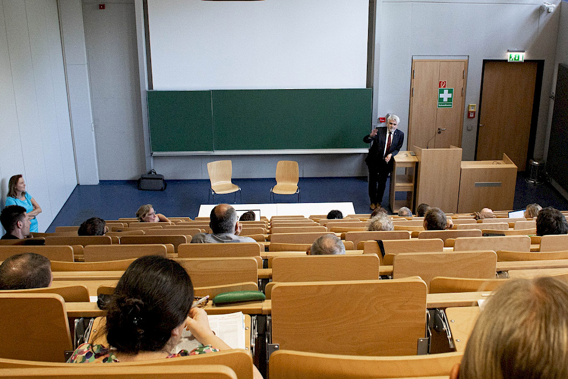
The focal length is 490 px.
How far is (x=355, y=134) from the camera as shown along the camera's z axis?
10211 millimetres

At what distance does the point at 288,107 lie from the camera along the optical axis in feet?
33.0

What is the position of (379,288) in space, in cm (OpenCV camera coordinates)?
(41, 42, 206)

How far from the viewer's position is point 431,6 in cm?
999

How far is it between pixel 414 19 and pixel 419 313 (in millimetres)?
9142

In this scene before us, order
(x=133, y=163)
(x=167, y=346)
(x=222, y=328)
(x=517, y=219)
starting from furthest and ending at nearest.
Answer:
(x=133, y=163) > (x=517, y=219) > (x=222, y=328) > (x=167, y=346)

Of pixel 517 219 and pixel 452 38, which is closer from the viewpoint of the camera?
pixel 517 219

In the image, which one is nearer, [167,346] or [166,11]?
[167,346]

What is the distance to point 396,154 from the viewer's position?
8.86 m

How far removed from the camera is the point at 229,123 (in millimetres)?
10070

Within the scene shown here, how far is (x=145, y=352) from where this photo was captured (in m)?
1.63

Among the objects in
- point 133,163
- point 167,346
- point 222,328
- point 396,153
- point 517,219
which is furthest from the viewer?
point 133,163

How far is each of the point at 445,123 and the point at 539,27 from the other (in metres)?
2.70

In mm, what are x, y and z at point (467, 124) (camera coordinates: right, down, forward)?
(4019, -1421, 10664)

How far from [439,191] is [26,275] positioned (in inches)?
278

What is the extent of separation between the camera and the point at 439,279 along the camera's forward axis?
2473 mm

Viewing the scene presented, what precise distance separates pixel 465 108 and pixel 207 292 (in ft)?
31.3

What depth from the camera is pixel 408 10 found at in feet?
32.7

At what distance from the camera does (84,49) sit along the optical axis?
9.74 metres

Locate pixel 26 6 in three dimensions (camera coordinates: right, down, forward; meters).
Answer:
(-4.02, -2.86, 7.59)

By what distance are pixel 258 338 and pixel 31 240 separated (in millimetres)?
3294

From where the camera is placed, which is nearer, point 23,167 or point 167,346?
point 167,346

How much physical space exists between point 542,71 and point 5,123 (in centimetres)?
1019
